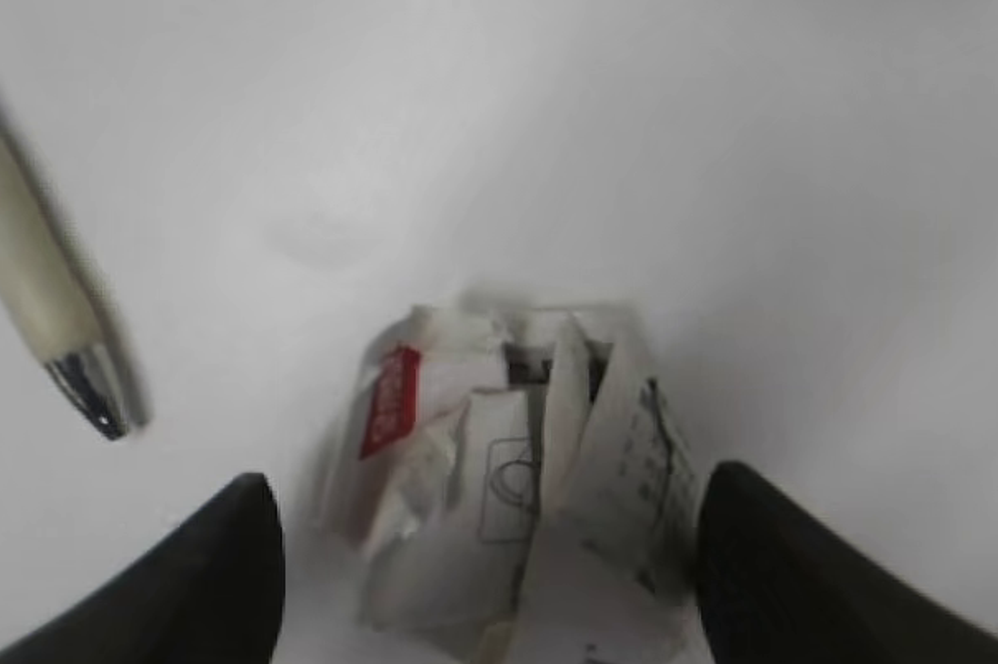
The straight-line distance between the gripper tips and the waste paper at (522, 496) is 0.6 in.
